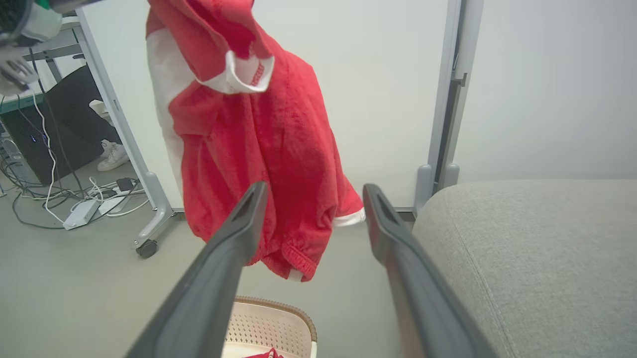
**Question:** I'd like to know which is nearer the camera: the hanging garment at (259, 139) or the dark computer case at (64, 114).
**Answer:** hanging garment

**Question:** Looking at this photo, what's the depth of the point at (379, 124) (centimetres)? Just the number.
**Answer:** 70.5

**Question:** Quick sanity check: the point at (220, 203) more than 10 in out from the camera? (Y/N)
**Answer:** N.

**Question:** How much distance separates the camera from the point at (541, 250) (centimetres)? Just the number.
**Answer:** 28.4

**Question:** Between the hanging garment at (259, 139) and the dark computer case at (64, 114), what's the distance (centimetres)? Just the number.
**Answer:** 194.0

